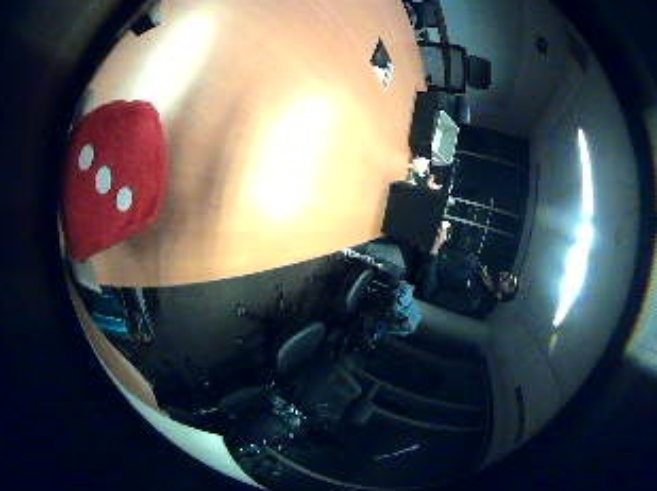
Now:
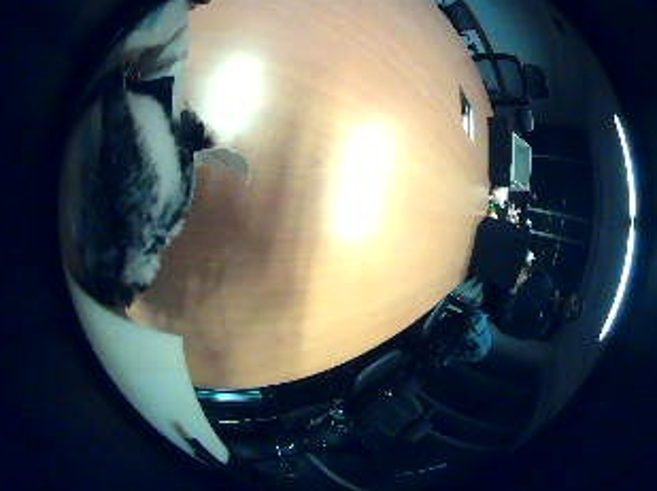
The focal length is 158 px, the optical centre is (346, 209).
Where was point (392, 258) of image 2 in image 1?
[239, 129]
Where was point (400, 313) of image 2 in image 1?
[268, 233]
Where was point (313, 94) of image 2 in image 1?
out of view
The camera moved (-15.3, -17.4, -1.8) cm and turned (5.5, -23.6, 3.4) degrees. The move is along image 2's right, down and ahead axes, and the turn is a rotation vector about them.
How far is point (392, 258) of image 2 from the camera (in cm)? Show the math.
Match in image 1: (239, 129)
Lens distortion: too large to triangulate
Depth ~ 26.3 cm
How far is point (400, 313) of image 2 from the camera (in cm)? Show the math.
Match in image 1: (268, 233)
Lens distortion: too large to triangulate
Depth ~ 32.9 cm
